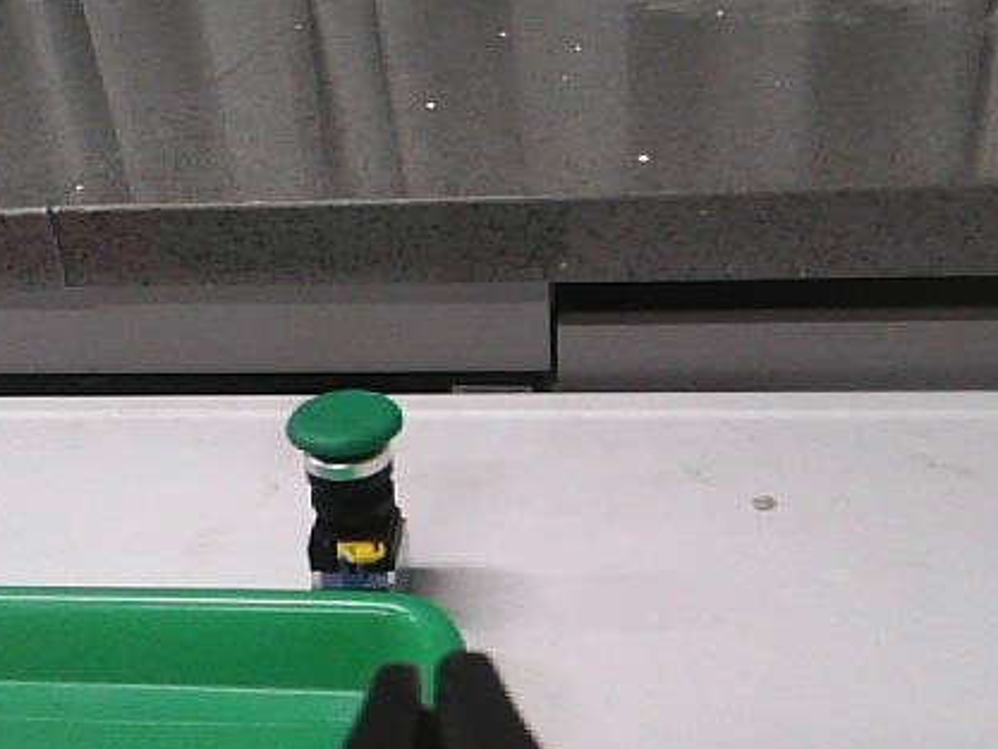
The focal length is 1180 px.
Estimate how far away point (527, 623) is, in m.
0.410
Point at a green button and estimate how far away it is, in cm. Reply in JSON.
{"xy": [341, 424], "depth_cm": 38.4}
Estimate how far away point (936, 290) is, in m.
0.519
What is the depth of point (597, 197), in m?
0.500
